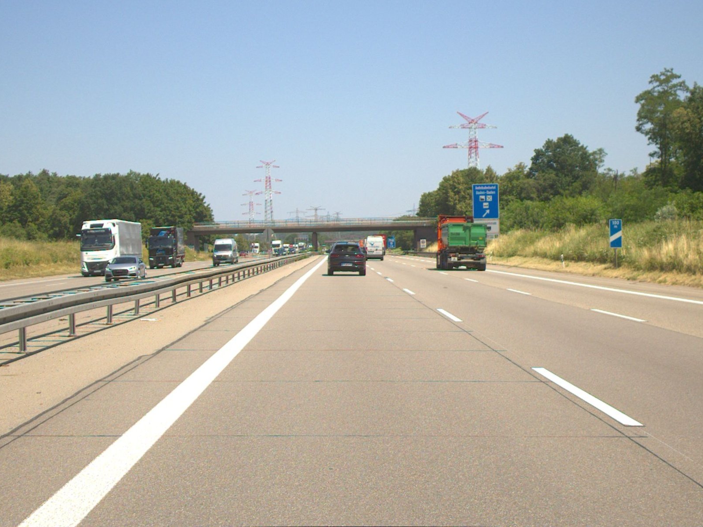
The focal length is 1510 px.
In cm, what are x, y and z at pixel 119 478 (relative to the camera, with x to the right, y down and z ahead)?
(-152, 140, 987)

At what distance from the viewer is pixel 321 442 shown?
11548 millimetres

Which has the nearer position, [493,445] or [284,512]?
[284,512]

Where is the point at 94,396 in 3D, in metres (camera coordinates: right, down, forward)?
(-2.56, 1.31, 14.98)

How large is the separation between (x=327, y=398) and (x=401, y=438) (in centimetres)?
310

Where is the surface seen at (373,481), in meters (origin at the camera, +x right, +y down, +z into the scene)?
(0.14, 1.39, 9.70)

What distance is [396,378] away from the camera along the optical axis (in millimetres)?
17008

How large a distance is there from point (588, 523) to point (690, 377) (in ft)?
31.4

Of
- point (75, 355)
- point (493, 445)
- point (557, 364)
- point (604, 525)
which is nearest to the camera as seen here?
point (604, 525)

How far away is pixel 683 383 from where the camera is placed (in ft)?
55.0

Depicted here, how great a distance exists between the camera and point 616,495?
9187 mm

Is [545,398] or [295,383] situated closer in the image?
[545,398]

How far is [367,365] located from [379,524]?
10.8 meters

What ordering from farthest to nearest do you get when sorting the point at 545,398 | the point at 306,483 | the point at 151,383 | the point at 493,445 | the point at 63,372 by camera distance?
the point at 63,372 > the point at 151,383 > the point at 545,398 > the point at 493,445 > the point at 306,483

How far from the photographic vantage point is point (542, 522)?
27.4 feet

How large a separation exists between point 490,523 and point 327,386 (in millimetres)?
7782

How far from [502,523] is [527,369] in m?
10.2

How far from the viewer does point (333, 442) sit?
37.8 feet

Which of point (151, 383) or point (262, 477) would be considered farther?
point (151, 383)

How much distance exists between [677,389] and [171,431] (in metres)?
6.28

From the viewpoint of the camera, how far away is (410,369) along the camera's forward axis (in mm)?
18235

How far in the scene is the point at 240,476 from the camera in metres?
9.86

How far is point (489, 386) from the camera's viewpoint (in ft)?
53.1
